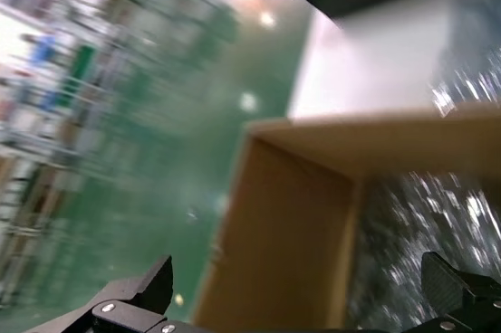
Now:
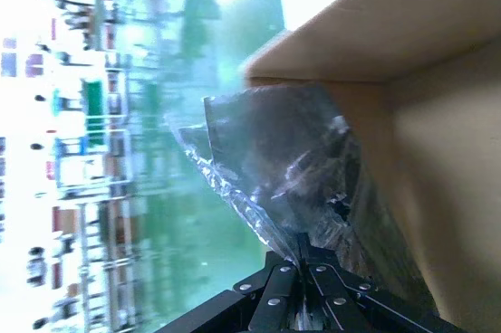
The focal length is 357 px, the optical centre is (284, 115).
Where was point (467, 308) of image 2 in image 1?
out of view
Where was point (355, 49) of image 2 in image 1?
[337, 146]
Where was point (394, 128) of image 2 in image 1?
[343, 218]
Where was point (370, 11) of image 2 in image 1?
[358, 129]
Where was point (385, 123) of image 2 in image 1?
[337, 211]
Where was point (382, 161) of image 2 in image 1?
[322, 242]
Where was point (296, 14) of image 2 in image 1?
[303, 85]
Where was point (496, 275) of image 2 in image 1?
out of view
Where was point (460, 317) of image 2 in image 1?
out of view
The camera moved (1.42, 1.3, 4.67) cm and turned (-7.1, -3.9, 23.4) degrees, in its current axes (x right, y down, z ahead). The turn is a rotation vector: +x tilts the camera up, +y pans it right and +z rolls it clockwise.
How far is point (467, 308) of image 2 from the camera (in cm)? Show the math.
Match in image 1: out of view, so can't triangulate
Estimated depth: about 27.9 cm
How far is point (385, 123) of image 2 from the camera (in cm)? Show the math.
Match in image 1: (337, 211)
Lens distortion: small
Without the rotation = (337, 211) rotated by (7.1, 3.9, -23.4) degrees = (385, 134)
Parallax in y = 134 - 123 = 11 px
Pixels from centre = 134 - 115 = 19 px
Depth = (focal length * move down - pixels from centre * move ahead) / parallax = (357 * 1.3 - 19 * 4.67) / 11 = (464.1 - 88.73) / 11 = 375.37 / 11 = 34.1 cm
